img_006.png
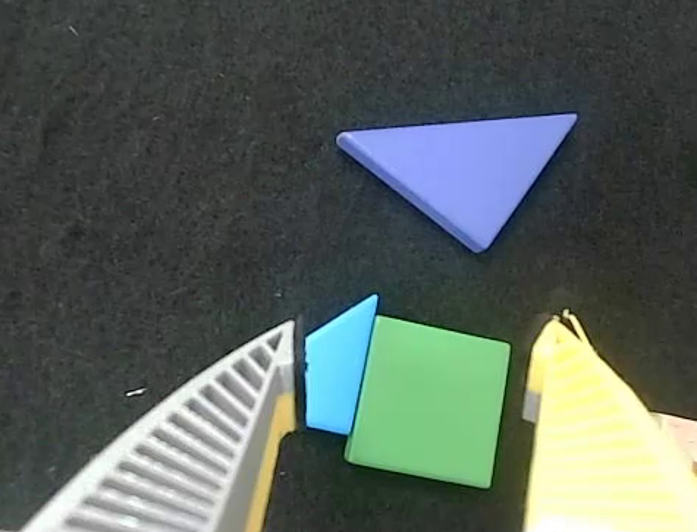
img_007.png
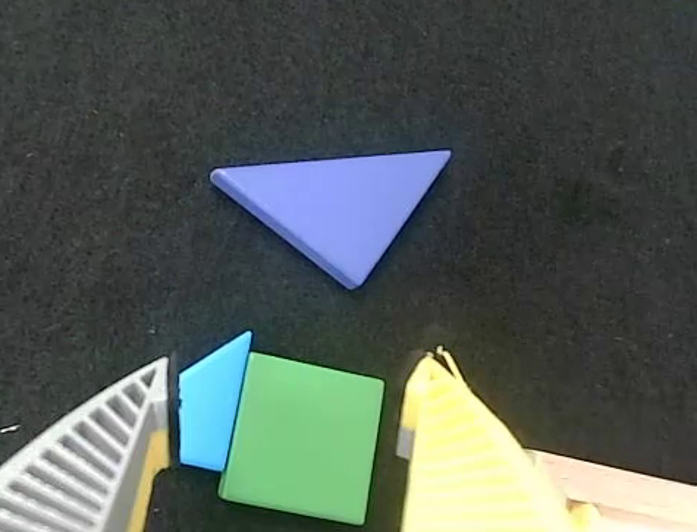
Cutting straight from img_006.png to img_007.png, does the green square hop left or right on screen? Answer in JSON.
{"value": "left"}
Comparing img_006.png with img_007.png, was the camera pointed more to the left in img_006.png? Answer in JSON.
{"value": "yes"}
